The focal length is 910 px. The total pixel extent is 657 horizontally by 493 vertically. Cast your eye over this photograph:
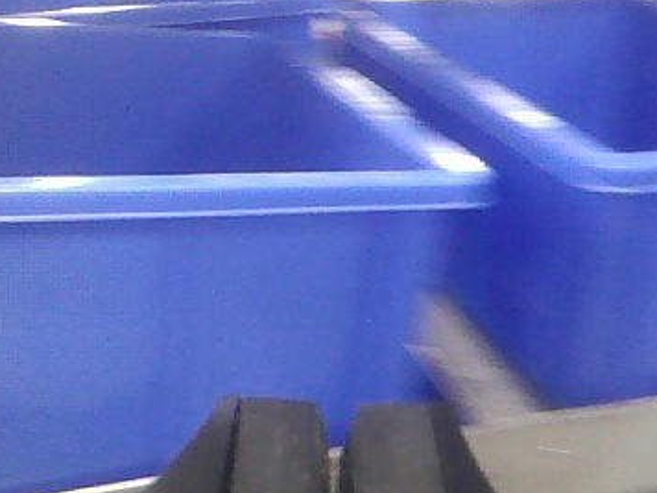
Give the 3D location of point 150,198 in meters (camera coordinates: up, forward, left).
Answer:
(0.022, 0.416, 0.082)

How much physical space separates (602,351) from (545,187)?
0.101 m

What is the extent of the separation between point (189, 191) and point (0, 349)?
10.8 centimetres

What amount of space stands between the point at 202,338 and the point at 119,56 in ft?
1.427

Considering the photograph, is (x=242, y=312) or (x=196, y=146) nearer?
(x=242, y=312)

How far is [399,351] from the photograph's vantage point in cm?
39.6

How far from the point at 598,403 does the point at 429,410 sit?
0.402 m

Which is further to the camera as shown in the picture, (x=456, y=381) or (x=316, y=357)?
(x=456, y=381)

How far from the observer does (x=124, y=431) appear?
417 millimetres

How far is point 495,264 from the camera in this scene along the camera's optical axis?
2.062ft

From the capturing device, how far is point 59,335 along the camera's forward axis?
38.1 cm

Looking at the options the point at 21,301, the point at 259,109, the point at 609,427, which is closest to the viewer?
the point at 21,301

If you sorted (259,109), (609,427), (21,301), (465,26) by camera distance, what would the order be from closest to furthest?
(21,301) → (609,427) → (259,109) → (465,26)

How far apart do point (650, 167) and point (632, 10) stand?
59.2 cm

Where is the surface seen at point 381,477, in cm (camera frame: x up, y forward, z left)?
(-2.6, 10.1, -0.6)

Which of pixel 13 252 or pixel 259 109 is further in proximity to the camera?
pixel 259 109

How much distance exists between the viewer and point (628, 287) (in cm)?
51.3

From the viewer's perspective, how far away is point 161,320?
0.390 m

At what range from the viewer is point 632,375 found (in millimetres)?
498

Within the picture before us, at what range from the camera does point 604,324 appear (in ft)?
1.677

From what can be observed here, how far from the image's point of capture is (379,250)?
1.449 ft

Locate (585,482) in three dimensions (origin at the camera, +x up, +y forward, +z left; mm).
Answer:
(-141, 548, -153)

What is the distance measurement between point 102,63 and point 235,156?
134 mm
